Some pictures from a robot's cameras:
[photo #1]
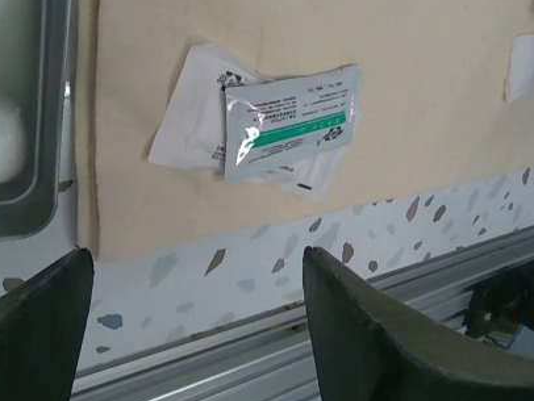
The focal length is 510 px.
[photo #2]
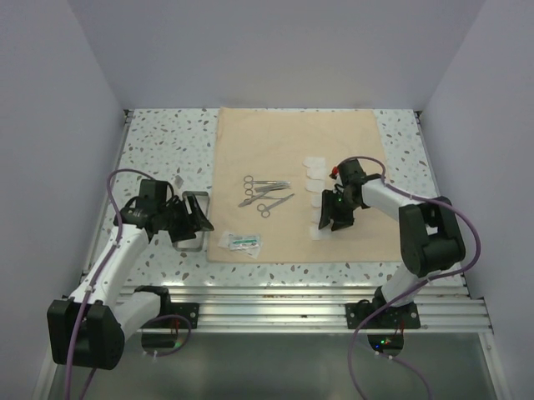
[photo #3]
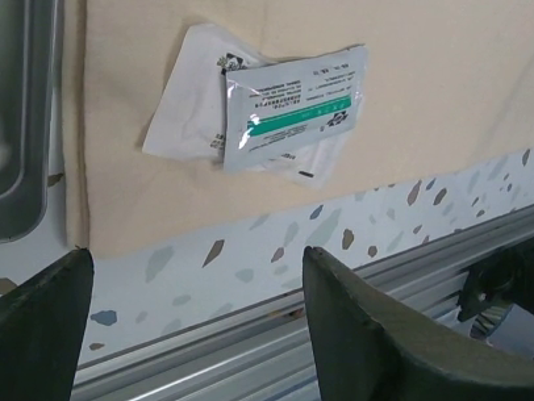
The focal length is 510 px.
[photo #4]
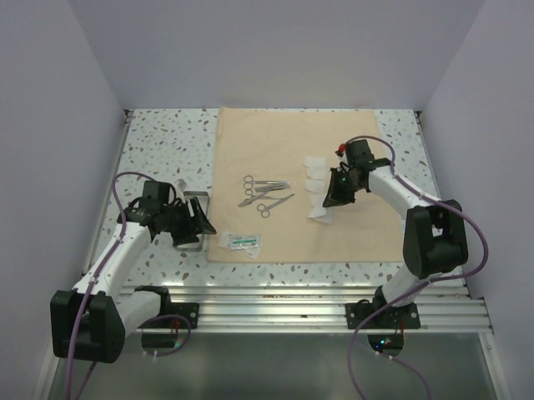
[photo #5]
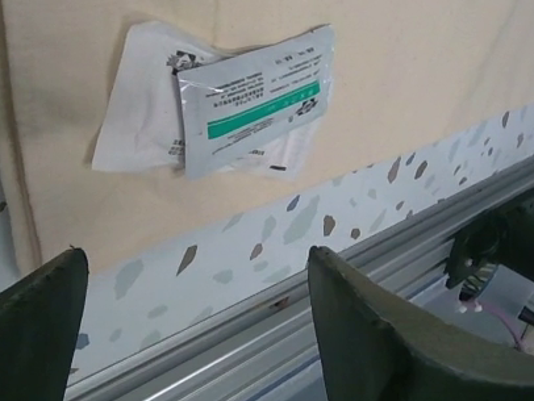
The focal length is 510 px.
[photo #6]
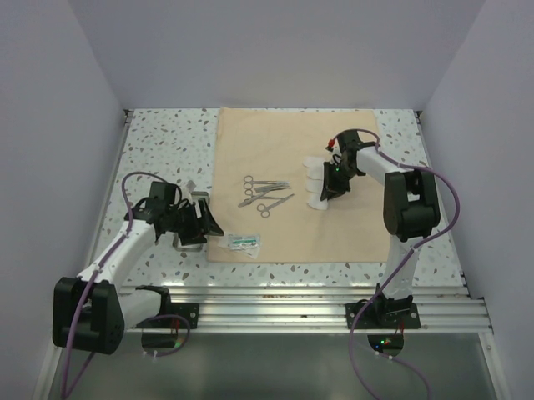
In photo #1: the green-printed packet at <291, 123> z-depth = 260mm
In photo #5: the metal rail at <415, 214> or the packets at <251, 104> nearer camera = The packets
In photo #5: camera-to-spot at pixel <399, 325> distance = 91mm
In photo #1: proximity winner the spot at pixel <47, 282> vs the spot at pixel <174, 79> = The spot at pixel <47, 282>
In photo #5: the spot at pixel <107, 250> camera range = 213mm
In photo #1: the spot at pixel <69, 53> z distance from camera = 189mm
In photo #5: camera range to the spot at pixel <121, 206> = 207mm
